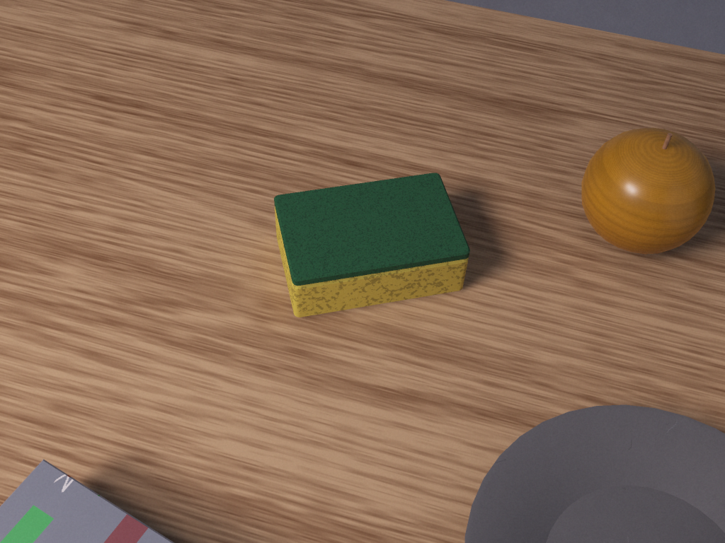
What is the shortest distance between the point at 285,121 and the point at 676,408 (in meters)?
0.310

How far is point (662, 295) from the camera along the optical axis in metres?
0.505

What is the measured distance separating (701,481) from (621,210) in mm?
151

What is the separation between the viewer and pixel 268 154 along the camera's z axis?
0.569 meters

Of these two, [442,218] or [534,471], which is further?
[442,218]

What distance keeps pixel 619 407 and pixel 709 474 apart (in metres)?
0.052

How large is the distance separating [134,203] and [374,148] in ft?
0.525

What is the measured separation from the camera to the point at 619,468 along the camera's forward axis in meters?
0.427

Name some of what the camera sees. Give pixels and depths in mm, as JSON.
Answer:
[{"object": "sponge", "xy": [369, 244], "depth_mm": 475}]

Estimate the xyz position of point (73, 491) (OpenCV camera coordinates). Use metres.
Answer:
(-0.127, 0.097, 0.381)

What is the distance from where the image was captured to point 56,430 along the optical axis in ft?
1.437

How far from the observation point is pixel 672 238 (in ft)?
1.600

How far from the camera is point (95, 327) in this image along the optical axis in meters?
0.478

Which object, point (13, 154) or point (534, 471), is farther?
point (13, 154)

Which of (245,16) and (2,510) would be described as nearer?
(2,510)

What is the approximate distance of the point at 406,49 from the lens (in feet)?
2.113

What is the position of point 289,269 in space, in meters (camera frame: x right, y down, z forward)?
(-0.039, -0.001, 0.464)

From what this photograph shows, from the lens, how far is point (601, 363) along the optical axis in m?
0.474
